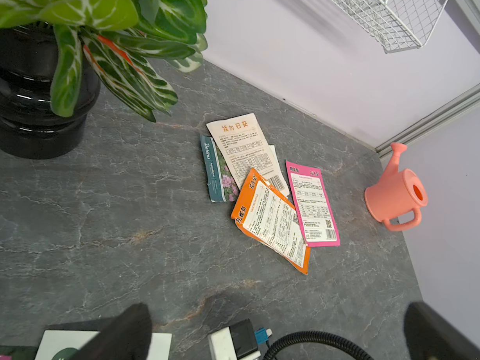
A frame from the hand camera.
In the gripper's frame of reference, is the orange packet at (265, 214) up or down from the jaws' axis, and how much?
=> Shift 18.5 centimeters down.
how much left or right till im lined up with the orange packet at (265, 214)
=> About 1.2 centimeters to the left.
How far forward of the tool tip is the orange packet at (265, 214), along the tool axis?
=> 31.5 centimeters.
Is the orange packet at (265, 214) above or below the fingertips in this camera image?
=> The orange packet at (265, 214) appears above the fingertips in the camera image.
